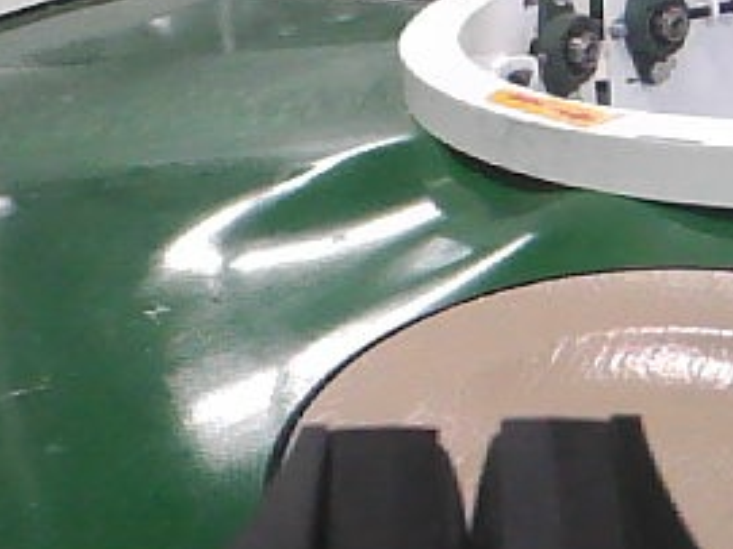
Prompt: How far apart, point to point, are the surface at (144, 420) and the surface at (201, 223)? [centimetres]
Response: 20.3

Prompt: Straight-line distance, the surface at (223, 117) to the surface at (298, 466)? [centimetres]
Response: 77.1

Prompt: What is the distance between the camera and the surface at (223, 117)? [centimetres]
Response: 87.0

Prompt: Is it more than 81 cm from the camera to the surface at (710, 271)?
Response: No

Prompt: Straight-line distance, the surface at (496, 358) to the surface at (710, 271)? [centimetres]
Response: 8.2

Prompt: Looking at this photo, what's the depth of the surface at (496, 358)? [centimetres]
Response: 43.8

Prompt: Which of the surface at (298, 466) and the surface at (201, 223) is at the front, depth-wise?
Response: surface at (298, 466)

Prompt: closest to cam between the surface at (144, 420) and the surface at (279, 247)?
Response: surface at (144, 420)

